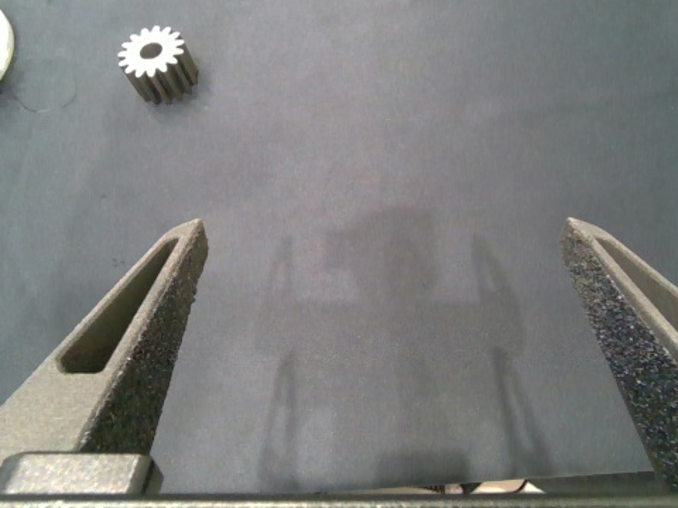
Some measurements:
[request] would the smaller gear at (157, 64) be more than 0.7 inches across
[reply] Yep
